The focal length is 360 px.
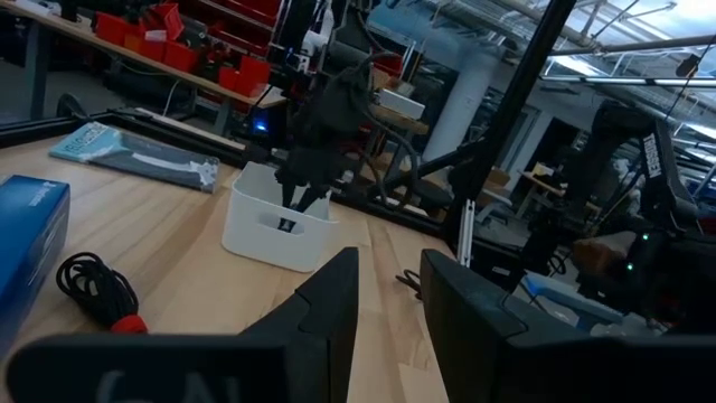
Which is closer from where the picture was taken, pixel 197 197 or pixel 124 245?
pixel 124 245

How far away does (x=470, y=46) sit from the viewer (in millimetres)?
4272

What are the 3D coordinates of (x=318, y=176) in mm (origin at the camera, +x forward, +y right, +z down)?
(451, -53, -35)

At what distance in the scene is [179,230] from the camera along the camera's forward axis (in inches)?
17.69

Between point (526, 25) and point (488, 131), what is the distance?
4420mm

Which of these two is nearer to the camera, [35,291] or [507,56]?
[35,291]

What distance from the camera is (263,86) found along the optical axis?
2022 millimetres

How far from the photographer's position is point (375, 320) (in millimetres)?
436

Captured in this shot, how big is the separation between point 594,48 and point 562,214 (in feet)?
15.133

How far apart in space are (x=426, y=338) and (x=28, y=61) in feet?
9.442

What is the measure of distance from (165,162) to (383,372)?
48.4 cm

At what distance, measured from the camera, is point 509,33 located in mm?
4345

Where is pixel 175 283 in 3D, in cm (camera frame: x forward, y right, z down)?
(36.1, -18.6, 7.9)

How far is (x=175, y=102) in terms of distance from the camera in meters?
2.441

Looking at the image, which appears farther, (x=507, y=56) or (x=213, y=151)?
(x=507, y=56)

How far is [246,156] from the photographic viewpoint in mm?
503

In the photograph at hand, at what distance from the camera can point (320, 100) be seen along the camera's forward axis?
0.427 m

